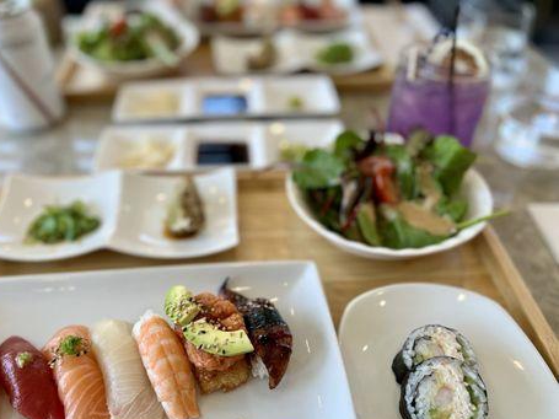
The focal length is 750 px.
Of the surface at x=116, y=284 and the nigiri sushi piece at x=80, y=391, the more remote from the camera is the surface at x=116, y=284.
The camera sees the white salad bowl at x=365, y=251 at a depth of 49.5 cm.
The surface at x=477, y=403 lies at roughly 41.3 cm from the camera.
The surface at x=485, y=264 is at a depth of 52.5 cm.
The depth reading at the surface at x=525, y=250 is 54.2 cm.
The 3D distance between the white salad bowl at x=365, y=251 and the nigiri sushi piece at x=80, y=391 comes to 20.3 cm.
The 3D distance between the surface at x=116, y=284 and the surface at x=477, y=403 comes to 23.7 cm.
